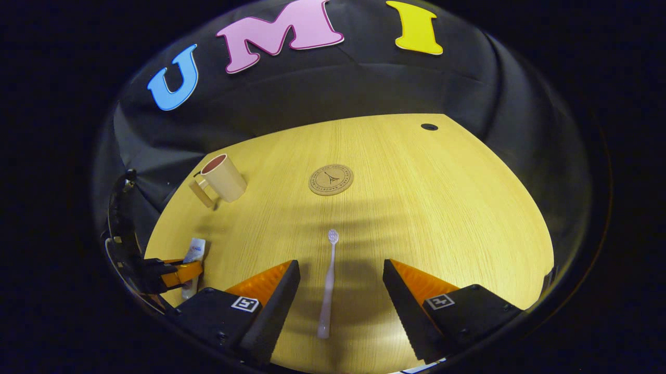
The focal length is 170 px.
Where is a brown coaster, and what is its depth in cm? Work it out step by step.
Location: (331, 179)
Opposite edges: (309, 185), (352, 174)
Span in the image = √((352 - 309)² + (185 - 174)²) = 44 px
Actual span ≈ 9.2 cm
Distance = focal length · actual span / span in the image = 170 · 9.2 / 44 = 35.5 cm
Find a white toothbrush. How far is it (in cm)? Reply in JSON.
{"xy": [324, 317], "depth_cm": 15.1}
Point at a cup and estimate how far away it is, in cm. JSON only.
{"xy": [220, 174], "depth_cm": 29.8}
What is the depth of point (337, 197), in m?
0.30
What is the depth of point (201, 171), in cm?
28.5
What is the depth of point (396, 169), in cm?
32.4
